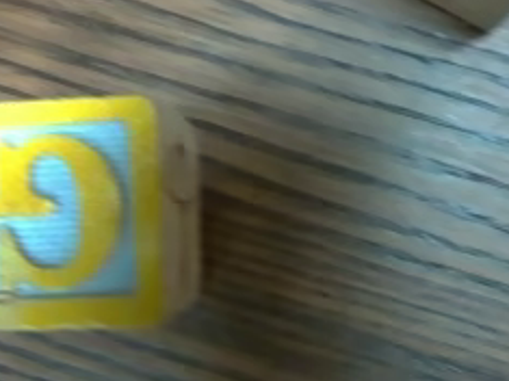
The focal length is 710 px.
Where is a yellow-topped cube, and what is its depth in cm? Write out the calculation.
Pixel: (68, 174)
Endpoints: (64, 101), (74, 326)
Span in pixels = √((74 − 64)² + (326 − 101)²) = 225 px
True span ≈ 2.9 cm
Depth = focal length × true span / span in pixels = 710 × 2.9 / 225 = 9.2 cm
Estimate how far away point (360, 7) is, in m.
0.12
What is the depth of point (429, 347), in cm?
11.7
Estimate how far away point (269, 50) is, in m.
0.12
